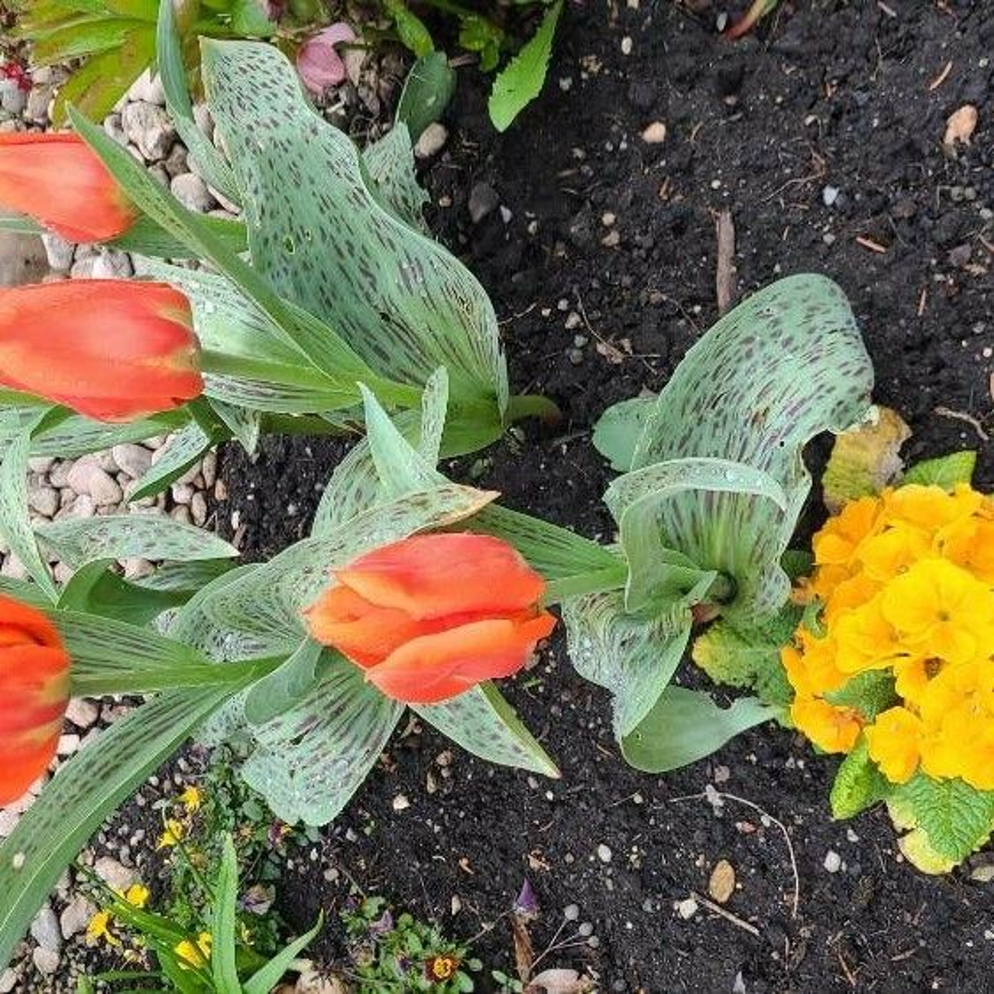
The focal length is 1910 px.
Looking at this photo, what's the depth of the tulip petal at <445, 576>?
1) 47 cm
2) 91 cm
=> 1)
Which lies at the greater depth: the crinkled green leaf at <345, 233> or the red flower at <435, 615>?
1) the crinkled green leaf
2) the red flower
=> 1)
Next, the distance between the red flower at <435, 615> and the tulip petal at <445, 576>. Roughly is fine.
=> 1 cm
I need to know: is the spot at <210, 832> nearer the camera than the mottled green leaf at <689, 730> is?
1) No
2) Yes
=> 1)
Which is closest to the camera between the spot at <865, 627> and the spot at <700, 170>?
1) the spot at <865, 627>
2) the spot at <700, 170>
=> 1)
